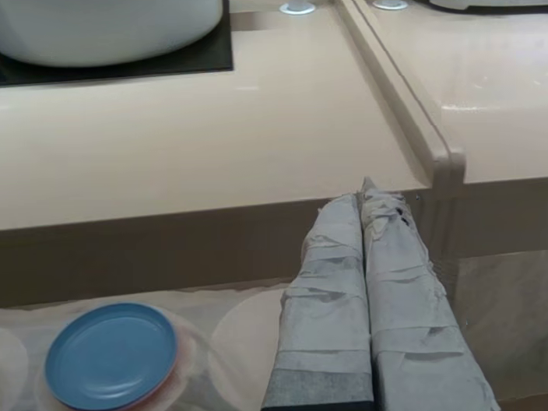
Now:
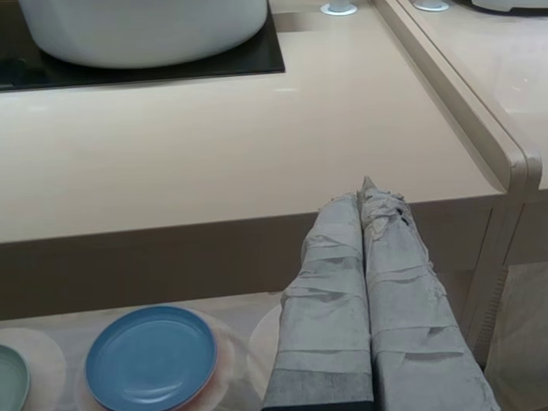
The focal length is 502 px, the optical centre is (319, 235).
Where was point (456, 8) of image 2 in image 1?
[414, 7]
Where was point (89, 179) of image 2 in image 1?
[23, 175]
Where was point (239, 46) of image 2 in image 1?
[192, 44]
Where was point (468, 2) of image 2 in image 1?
[426, 1]
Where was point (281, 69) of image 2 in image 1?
[230, 67]
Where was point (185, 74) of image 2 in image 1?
[135, 72]
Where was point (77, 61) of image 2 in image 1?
[30, 60]
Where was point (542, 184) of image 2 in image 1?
[467, 179]
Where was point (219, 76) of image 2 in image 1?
[167, 74]
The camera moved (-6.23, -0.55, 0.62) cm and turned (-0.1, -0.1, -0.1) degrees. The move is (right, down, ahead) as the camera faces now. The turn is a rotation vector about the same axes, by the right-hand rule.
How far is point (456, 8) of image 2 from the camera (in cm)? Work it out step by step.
Match in image 1: (414, 7)
Lens distortion: small
With the camera's turn undone = (414, 7) rotated by (0.1, 0.1, 0.1) degrees = (415, 6)
Disparity in x = 415 − 456 = -41 px
Pixels from centre = 415 − 319 = 96 px
Depth = (focal length × move right − pixels from centre × move ahead) / disparity = (502 × (-6.23) − 96 × 0.62) / (-41) = (-3127.46 − 59.52) / (-41) = -3186.98 / (-41) = 77.7 cm
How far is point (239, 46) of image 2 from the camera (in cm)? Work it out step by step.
Match in image 1: (192, 44)
Lens distortion: small
With the camera's turn undone = (192, 44) rotated by (0.1, 0.1, 0.1) degrees = (193, 43)
Disparity in x = 193 − 239 = -46 px
Pixels from centre = 193 − 319 = -126 px
Depth = (focal length × move right − pixels from centre × move ahead) / disparity = (502 × (-6.23) − (-126) × 0.62) / (-46) = (-3127.46 − (-78.12)) / (-46) = -3049.34 / (-46) = 66.3 cm
